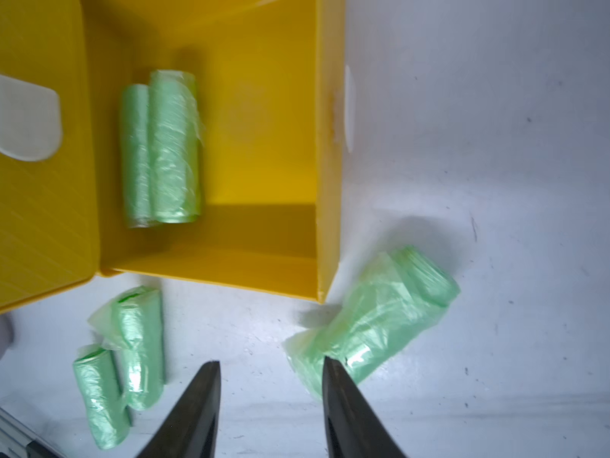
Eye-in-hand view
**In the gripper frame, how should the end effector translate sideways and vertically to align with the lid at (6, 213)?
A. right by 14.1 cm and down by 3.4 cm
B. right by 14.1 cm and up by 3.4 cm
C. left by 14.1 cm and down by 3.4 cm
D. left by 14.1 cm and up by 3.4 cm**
D

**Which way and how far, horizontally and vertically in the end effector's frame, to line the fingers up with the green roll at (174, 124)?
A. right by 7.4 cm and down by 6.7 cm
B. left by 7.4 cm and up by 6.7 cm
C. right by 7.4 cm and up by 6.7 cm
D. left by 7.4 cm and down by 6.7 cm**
B

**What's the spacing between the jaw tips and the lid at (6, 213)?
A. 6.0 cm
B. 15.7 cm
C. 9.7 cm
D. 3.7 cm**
B

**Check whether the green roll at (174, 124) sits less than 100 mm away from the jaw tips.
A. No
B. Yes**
A

